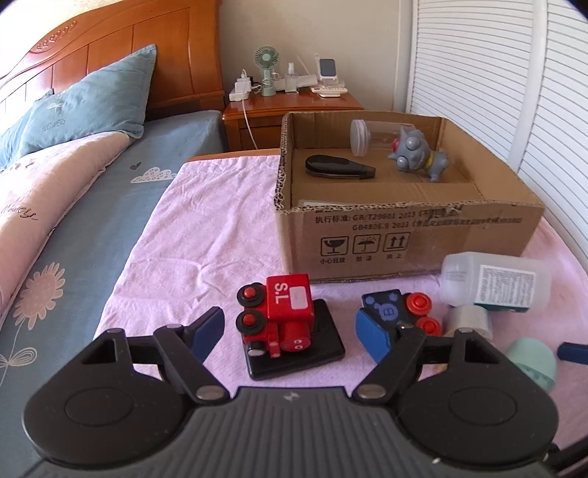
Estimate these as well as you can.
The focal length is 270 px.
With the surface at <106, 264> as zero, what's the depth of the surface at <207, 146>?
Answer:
Approximately 36.4 centimeters.
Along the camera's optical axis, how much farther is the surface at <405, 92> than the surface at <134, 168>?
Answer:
Approximately 47.2 centimeters.
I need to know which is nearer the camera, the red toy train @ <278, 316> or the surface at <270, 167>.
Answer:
The red toy train @ <278, 316>.
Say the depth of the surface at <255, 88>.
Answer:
Approximately 94.9 centimeters.
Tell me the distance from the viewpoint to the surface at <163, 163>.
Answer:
Approximately 62.5 centimeters.
